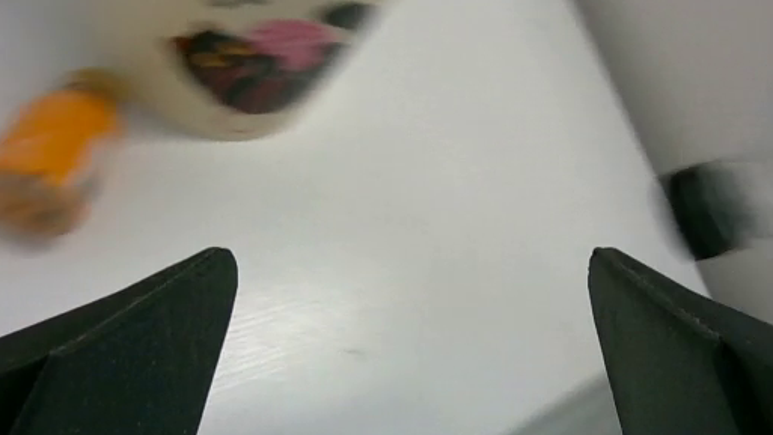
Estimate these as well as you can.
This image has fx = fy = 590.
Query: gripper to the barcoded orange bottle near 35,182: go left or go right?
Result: Left, that's it.
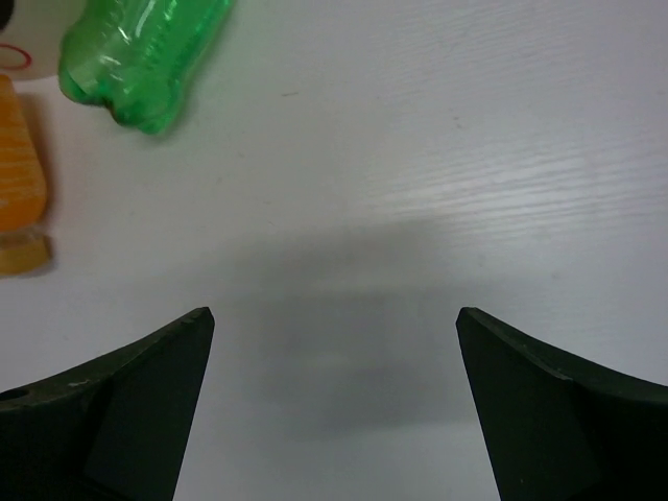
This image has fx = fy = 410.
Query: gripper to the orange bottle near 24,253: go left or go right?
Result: Left, that's it.
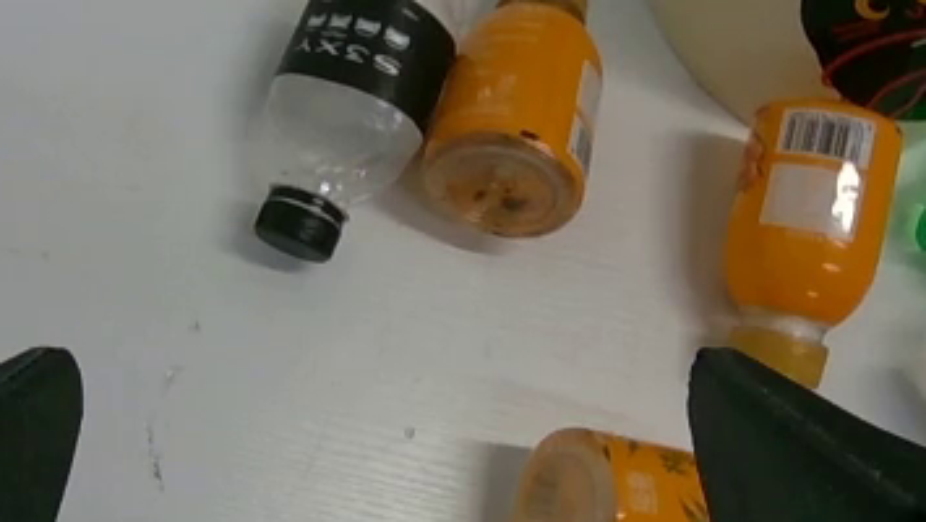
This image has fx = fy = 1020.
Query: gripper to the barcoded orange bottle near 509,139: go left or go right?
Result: Right, that's it.
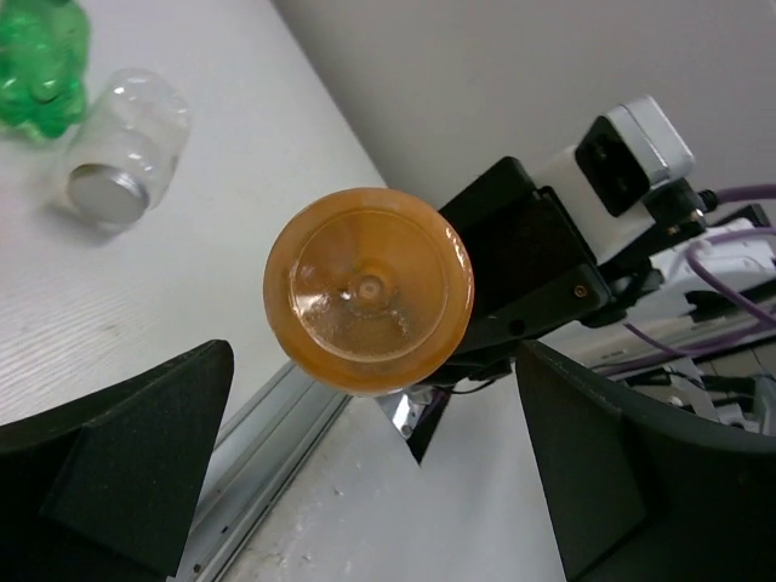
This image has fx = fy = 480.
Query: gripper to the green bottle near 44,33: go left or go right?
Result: Left, that's it.
